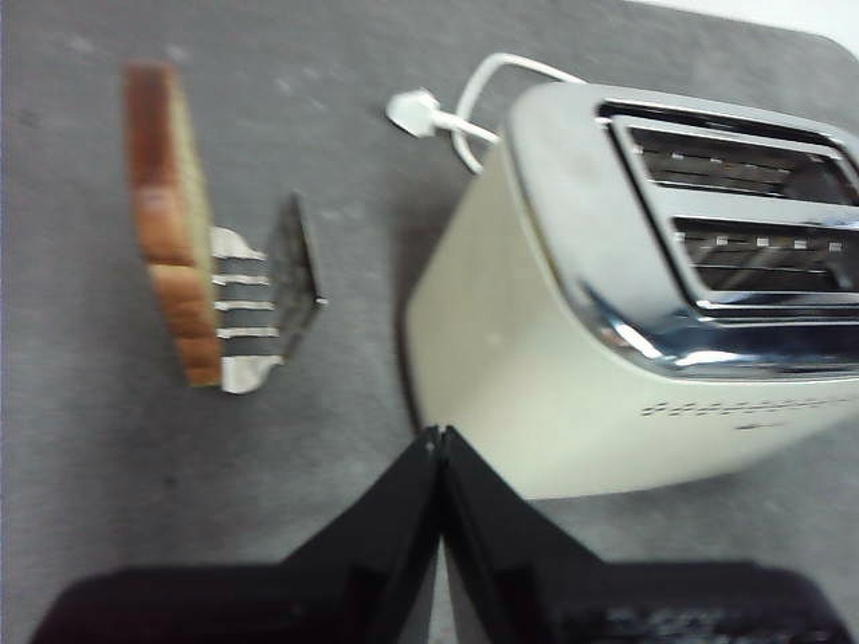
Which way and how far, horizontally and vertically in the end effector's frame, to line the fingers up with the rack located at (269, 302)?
Left 0.105 m; down 0.048 m.

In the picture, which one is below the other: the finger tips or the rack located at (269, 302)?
The finger tips.

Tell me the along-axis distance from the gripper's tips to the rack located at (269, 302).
Approximately 0.241 m.

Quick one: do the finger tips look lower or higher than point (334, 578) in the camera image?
Higher.

